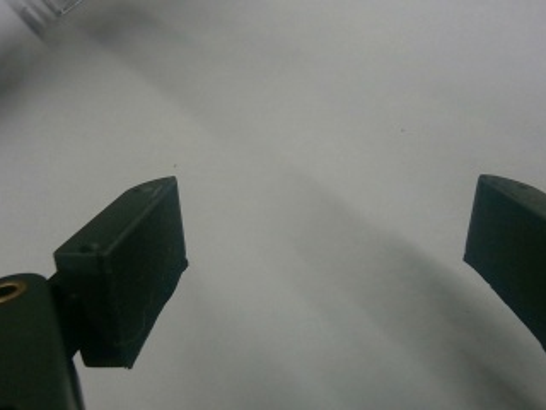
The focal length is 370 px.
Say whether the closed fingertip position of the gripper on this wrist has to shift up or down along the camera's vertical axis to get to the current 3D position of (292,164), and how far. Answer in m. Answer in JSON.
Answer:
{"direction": "up", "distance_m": 0.024}

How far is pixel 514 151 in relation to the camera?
0.133 meters

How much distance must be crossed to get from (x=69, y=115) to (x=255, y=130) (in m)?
0.140

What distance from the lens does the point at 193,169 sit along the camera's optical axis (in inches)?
7.35

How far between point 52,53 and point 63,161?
0.416ft

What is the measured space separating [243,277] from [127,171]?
0.097 metres

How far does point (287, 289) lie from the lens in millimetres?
140

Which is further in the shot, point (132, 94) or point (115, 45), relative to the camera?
point (115, 45)

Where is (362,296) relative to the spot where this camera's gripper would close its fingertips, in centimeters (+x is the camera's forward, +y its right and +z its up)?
(1.8, 1.5, -2.6)

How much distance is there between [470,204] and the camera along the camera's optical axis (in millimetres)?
131

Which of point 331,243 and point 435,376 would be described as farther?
point 331,243

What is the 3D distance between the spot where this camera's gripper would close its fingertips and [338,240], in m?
0.033

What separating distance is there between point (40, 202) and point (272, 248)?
5.73 inches

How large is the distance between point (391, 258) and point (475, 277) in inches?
1.10

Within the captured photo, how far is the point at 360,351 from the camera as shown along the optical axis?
121 mm

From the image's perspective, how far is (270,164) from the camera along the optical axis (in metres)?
0.172

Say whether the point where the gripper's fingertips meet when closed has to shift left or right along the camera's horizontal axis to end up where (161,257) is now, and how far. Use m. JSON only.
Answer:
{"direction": "left", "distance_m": 0.043}

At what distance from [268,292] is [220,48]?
0.514 ft

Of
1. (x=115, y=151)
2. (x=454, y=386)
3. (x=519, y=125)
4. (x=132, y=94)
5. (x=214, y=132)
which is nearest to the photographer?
(x=454, y=386)

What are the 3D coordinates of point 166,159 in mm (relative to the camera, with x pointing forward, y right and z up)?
(197, -55, 24)

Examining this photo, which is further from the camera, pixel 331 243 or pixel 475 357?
pixel 331 243

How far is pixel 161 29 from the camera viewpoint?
0.262 m

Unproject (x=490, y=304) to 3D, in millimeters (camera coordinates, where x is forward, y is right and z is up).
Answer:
(113, 69, -32)

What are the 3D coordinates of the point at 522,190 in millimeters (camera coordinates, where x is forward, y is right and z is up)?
(78, 56, 3)

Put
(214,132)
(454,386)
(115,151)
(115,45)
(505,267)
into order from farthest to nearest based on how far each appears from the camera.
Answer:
1. (115,45)
2. (115,151)
3. (214,132)
4. (454,386)
5. (505,267)

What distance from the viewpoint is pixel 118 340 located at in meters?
0.072

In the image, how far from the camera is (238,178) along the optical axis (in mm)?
175
